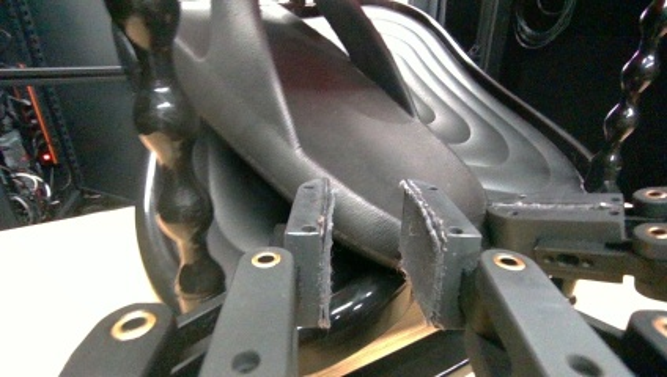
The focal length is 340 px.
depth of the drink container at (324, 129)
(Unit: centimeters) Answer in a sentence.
I'd need a view that shows the drink container, and this one doesn't.
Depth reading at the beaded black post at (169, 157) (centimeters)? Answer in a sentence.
In camera coordinates, the beaded black post at (169, 157) has a depth of 8.8 cm.
